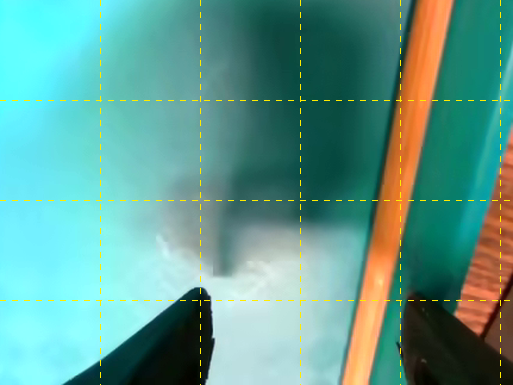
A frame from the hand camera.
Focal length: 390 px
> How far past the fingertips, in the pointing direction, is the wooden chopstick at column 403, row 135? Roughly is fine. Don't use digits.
Thirteen millimetres
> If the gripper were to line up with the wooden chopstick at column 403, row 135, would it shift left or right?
Right
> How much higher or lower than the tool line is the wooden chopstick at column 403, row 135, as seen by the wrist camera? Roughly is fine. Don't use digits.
Forty-one millimetres up
